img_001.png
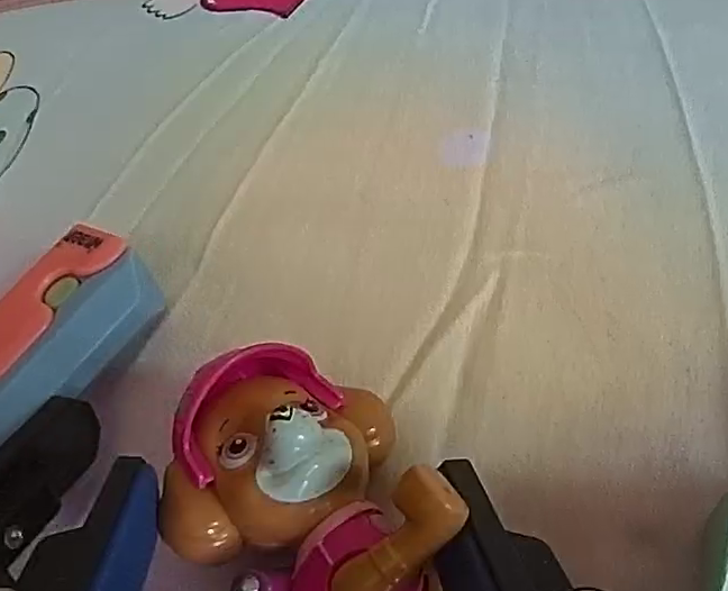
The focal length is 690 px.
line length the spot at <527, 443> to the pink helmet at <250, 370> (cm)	6
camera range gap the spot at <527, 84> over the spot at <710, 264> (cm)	4
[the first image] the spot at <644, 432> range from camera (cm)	13
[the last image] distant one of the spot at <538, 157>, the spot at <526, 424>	spot at <538, 157>
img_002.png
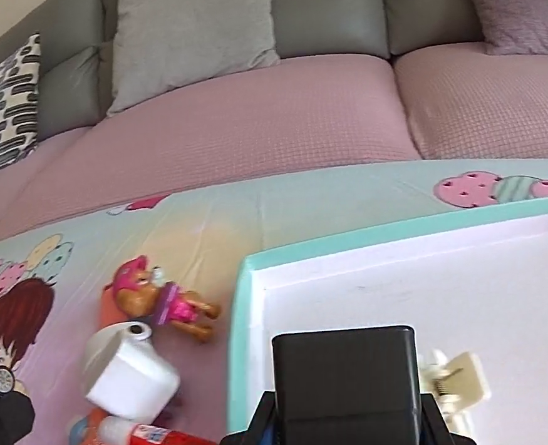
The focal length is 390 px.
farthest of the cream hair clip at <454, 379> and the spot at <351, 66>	spot at <351, 66>
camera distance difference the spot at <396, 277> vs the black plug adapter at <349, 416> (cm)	14
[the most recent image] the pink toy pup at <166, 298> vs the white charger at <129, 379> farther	pink toy pup
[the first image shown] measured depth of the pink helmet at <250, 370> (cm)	13
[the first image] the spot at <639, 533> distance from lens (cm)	12
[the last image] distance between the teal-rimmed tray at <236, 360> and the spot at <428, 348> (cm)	10
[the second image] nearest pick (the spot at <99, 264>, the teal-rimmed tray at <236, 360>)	teal-rimmed tray at <236, 360>
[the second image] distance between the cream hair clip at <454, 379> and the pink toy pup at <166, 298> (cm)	17
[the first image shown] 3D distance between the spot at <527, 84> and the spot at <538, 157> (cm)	3
